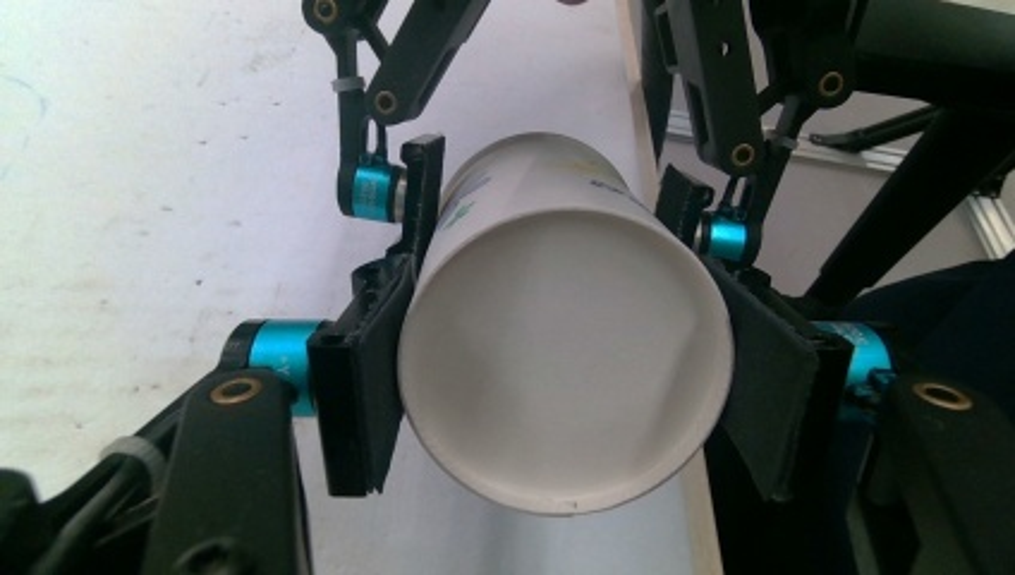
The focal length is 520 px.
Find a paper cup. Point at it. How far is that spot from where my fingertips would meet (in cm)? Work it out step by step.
Where the fingertips would meet: at (555, 315), depth ≈ 11.2 cm
Paper cup: at (566, 353), depth ≈ 8.2 cm
Ahead = object depth - fingertip depth = 8.2 - 11.2 = -3.0 cm
Right of the fingertips ≈ -0.1 cm
Down from the fingertips ≈ 0.4 cm
Straight-line distance = √(ahead² + right² + down²) = √((-3.0)² + (-0.1)² + 0.4²) = 3.0 cm
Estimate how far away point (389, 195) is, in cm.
12.7
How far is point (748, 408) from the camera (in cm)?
8.4
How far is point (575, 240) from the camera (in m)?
0.08
